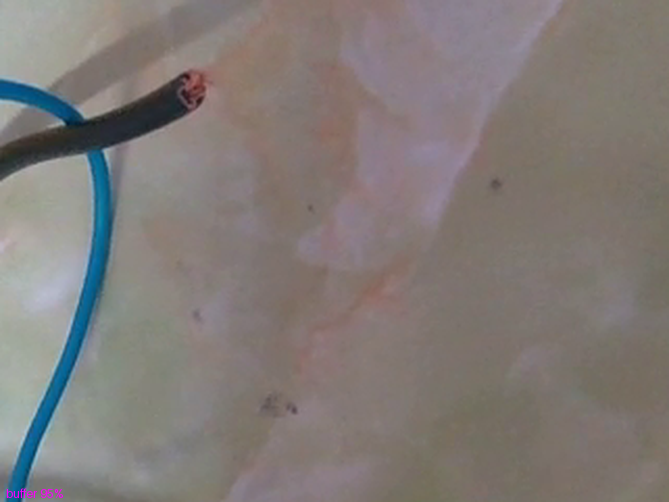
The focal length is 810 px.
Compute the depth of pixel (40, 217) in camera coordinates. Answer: 10.5 cm
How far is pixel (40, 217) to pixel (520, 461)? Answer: 6.6 cm
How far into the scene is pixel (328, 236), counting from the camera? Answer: 9.2 cm
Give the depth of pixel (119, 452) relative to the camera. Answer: 10.7 cm
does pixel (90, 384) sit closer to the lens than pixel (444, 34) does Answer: no
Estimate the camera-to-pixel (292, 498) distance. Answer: 9.9 cm
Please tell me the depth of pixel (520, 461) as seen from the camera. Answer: 8.8 cm
